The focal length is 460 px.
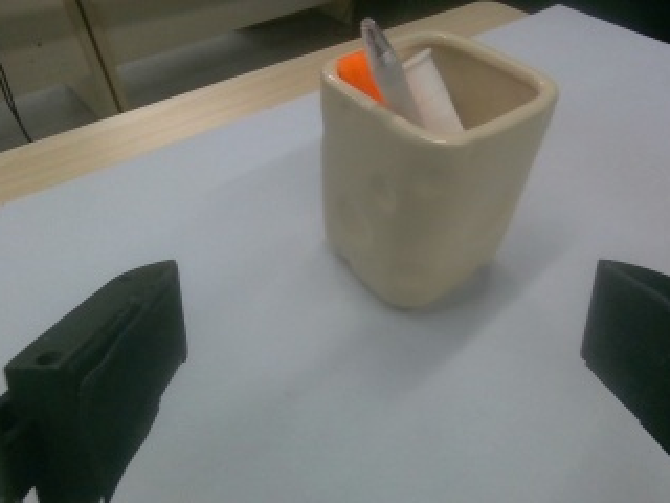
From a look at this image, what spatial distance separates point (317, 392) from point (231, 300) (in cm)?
7.0

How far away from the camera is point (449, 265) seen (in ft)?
0.713

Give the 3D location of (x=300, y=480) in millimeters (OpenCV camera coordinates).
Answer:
(-14, 94, 185)

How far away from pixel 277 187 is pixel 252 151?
0.045m

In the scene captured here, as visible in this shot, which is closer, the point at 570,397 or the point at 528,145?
the point at 528,145

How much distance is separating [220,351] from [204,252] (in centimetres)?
6.8

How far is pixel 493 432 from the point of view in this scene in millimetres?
198

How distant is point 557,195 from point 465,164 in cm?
17.1

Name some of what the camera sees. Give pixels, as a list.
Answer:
- orange marker (356, 76)

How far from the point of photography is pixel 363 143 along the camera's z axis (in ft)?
0.607

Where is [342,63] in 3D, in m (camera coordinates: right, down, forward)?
(0.003, -0.082, 0.200)

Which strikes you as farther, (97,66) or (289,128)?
(97,66)

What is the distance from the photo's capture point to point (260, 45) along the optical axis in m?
1.928

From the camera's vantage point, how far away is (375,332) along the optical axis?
0.232 metres

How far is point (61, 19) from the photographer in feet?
3.877

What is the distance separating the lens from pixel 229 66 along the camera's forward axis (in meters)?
1.805

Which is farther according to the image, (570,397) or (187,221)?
(187,221)

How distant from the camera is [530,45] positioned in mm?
458
